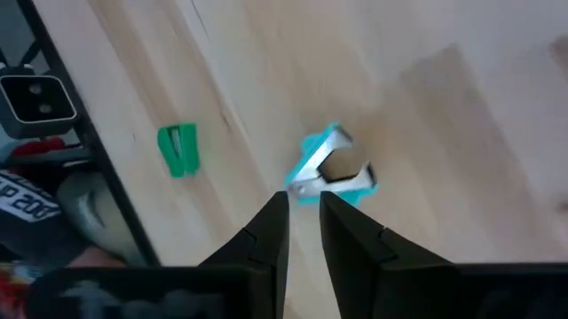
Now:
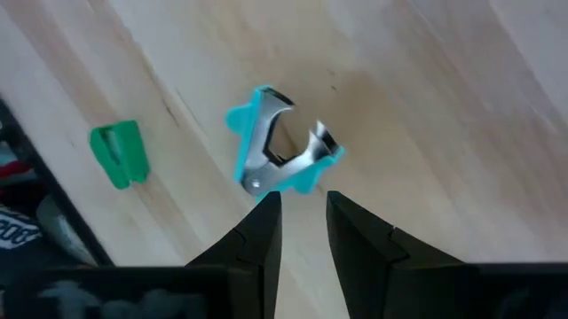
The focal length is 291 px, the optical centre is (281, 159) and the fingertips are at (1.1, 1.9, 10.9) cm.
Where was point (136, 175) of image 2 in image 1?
[190, 167]
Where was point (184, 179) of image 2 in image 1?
[228, 176]
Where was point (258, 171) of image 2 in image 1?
[307, 182]
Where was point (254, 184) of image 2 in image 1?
[300, 191]
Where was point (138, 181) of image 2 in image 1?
[190, 172]
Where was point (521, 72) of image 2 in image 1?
[493, 126]
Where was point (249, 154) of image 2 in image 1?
[303, 168]
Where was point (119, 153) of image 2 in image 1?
[179, 148]
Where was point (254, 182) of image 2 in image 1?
[300, 189]
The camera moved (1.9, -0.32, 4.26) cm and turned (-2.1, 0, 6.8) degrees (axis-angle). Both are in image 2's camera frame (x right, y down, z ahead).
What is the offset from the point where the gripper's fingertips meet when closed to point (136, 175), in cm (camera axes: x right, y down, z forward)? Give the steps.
Match in image 1: (190, 167)
Lens distortion: small
Without the rotation = (190, 167) rotated by (2.1, 0, -6.8) degrees = (191, 167)
Shift in x = 191 − 136 = 55 px
Pixels from centre = 191 − 281 = -90 px
Depth = (focal length × move right − pixels from centre × move ahead) ÷ shift = (291 × 1.9 − (-90) × 4.26) ÷ 55 = (552.9 − (-383.4)) ÷ 55 = 936.3 ÷ 55 = 17.0 cm
Right of the camera = (x − centre x) × depth ÷ focal length = (136 − 281) × 17.0 ÷ 291 = -8.5 cm
Down from the camera = (y − centre y) × depth ÷ focal length = (175 − 159) × 17.0 ÷ 291 = 0.9 cm
Offset = (right, down, depth) − fingertips = (-8.5, 0.9, 17.0) − (1.1, 1.9, 10.9) = (-9.6, -1.0, 6.1) cm
Between the fingers? no
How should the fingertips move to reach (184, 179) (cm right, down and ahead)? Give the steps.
Match in image 1: (228, 176)
Lens distortion: small
Without the rotation = (228, 176) rotated by (2.1, 0, -6.8) degrees = (230, 171)
Shift in x = 230 − 184 = 46 px
Pixels from centre = 230 − 281 = -51 px
Depth = (focal length × move right − pixels from centre × move ahead) ÷ shift = (291 × 1.9 − (-51) × 4.26) ÷ 46 = (552.9 − (-217.26)) ÷ 46 = 770.16 ÷ 46 = 16.7 cm
Right of the camera = (x − centre x) × depth ÷ focal length = (184 − 281) × 16.7 ÷ 291 = -5.6 cm
Down from the camera = (y − centre y) × depth ÷ focal length = (179 − 159) × 16.7 ÷ 291 = 1.1 cm
Offset = (right, down, depth) − fingertips = (-5.6, 1.1, 16.7) − (1.1, 1.9, 10.9) = (-6.7, -0.8, 5.8) cm
Between the fingers? no
